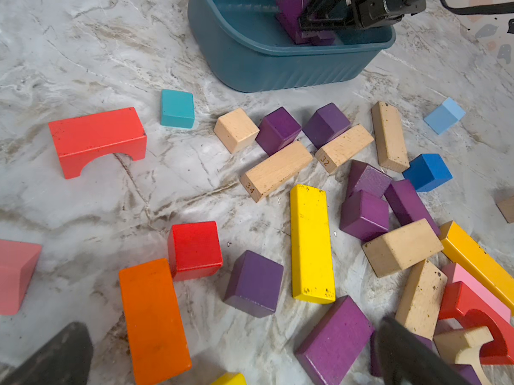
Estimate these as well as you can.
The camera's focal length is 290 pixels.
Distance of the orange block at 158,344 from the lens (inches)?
6.0 in
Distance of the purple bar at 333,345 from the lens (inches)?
7.7 in
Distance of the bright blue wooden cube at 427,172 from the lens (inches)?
11.7 in
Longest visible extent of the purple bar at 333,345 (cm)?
5.8 cm
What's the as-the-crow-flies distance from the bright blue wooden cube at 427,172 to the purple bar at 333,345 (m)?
0.201 m
